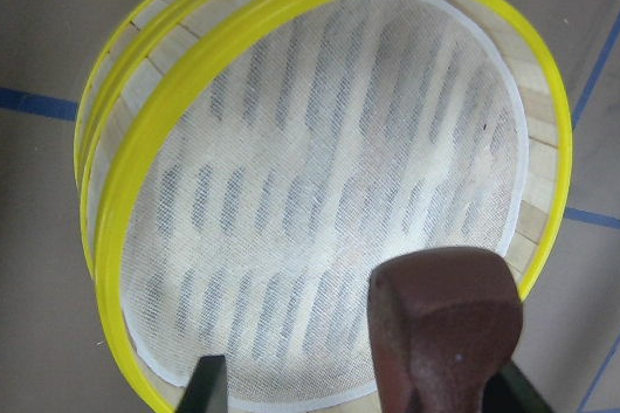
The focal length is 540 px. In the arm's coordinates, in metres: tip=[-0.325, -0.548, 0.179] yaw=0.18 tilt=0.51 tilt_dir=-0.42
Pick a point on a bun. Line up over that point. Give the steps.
Bun: at (447, 357)
Going straight down, the gripper lands at: (246, 238)
Gap right in the picture ≈ 0.013 m
Gap up in the picture ≈ 0.023 m (as if seen from straight overhead; perspective puts the point's pixel below the landing spot)
Picture right, in the arm's axes = (cos(yaw), sin(yaw)) = (cos(0.18), sin(0.18)) = (0.984, 0.179)
Picture up, in the arm's axes = (-sin(yaw), cos(yaw)) = (-0.179, 0.984)
Move = gap right · picture right + gap up · picture up = 0.013 · (0.984, 0.179) + 0.023 · (-0.179, 0.984) = (0.009, 0.025) m
Target = tip + move = (-0.325, -0.548) + (0.009, 0.025) = (-0.316, -0.523) m
Distance to move = √(0.009² + 0.025²) = 0.027 m
Lined up to begin with (within 0.02 m)? 0.027 ≥ 0.02, so no
